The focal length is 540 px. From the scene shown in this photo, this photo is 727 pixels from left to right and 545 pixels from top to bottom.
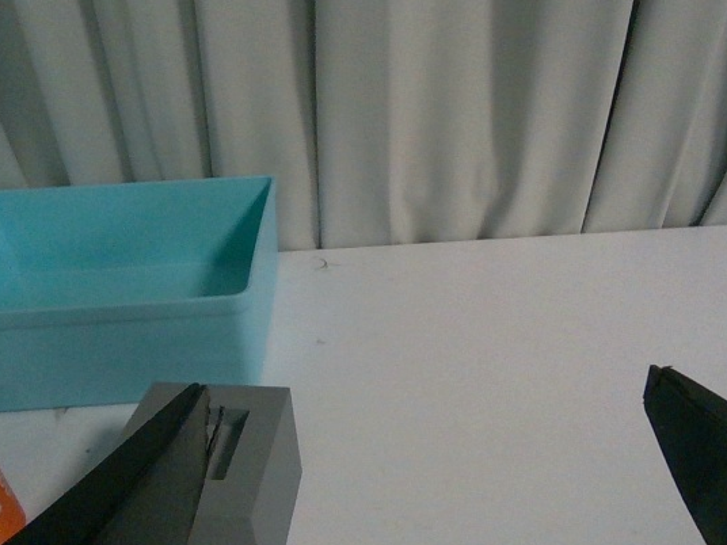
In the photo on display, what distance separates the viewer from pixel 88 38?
50.5 centimetres

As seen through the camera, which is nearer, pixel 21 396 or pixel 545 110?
pixel 21 396

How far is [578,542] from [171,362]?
303 mm

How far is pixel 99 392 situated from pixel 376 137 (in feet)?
1.151

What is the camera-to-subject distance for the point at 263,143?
1.872 ft

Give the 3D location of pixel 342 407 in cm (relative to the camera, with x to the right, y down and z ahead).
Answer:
(-1.6, 10.6, 42.5)

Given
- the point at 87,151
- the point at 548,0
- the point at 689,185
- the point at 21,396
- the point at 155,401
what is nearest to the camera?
the point at 155,401

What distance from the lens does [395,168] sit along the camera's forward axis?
582mm

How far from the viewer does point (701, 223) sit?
2.180ft

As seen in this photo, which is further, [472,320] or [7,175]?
[7,175]

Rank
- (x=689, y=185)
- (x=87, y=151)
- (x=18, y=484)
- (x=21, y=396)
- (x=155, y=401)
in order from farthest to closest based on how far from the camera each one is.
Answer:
(x=689, y=185) > (x=87, y=151) > (x=21, y=396) > (x=18, y=484) > (x=155, y=401)

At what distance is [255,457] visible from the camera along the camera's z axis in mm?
288

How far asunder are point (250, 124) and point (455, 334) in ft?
0.974

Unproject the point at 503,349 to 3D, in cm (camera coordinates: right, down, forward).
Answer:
(12.4, 6.8, 47.9)

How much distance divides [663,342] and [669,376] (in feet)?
1.449

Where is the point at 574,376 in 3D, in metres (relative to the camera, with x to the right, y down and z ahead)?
(0.174, 0.086, 0.446)

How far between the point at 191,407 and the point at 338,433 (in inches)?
12.87

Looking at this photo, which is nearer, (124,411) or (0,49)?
(124,411)

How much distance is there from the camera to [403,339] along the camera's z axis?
494mm

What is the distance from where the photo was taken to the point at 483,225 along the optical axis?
0.655 m

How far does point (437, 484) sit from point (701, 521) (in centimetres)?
29.3

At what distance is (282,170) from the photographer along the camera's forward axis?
59.1cm

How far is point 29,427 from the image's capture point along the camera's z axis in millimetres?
418
